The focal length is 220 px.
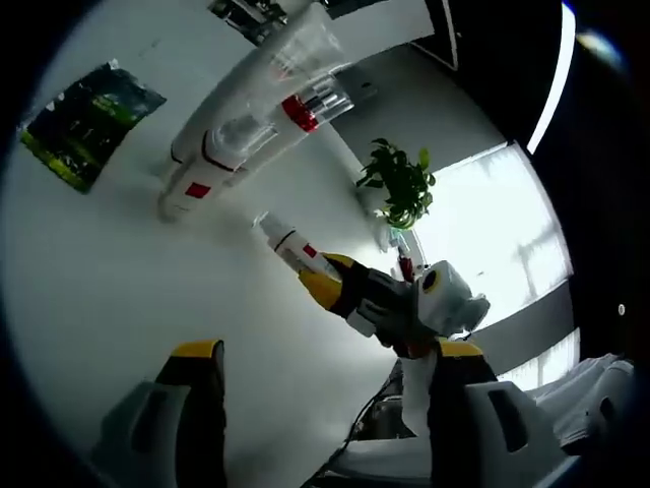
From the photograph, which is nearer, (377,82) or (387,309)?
(387,309)

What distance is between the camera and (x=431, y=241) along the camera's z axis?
83.71 inches

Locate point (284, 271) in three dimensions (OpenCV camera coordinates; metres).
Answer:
(-0.056, 0.035, 0.266)

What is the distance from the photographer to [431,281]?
201mm

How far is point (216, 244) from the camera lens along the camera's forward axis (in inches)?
7.33

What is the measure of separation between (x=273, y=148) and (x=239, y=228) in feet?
0.317

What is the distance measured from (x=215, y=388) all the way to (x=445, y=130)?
290.5 cm

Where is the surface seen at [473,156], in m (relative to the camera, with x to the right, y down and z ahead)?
(1.691, -1.027, 1.922)

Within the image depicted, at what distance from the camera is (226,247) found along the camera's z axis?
0.196m

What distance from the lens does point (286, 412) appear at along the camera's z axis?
0.548ft

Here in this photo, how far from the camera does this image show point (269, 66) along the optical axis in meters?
0.095

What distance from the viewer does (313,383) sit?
0.725ft

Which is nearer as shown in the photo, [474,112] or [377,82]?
[474,112]

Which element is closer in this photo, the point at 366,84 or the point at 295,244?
the point at 295,244

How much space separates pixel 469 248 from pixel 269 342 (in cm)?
230.1

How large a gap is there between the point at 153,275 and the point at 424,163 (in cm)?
99.0

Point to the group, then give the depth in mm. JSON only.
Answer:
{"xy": [245, 132], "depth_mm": 104}

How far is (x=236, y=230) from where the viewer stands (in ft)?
0.711
